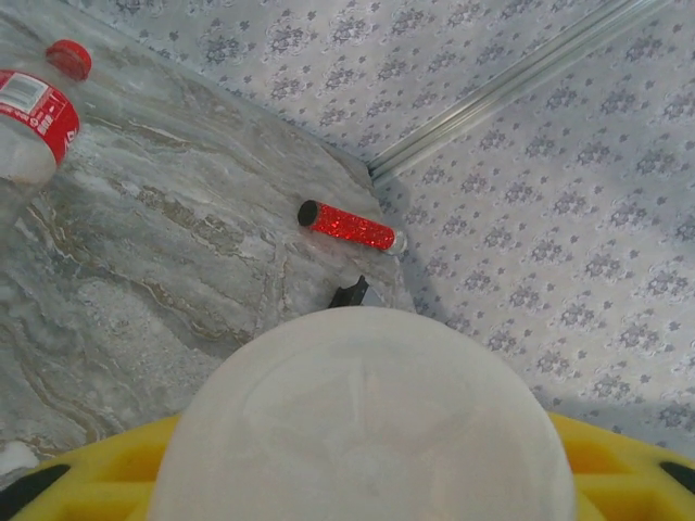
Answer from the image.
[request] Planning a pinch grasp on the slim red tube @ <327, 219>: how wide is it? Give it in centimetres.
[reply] about 4.0 centimetres
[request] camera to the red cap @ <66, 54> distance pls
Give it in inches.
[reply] about 13.9 inches
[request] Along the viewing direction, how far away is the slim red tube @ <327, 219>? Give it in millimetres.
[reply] about 580 millimetres
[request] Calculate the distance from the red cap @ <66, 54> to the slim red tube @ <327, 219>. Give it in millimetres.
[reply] about 328 millimetres
